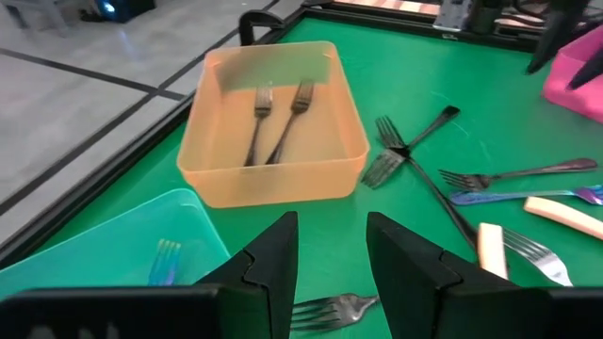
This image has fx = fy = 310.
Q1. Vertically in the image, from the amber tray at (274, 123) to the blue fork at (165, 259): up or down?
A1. down

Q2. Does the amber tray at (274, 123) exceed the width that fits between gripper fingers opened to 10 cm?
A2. Yes

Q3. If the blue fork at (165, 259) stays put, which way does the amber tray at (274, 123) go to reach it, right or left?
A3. left

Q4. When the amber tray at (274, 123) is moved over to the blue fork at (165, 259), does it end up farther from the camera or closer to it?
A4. closer

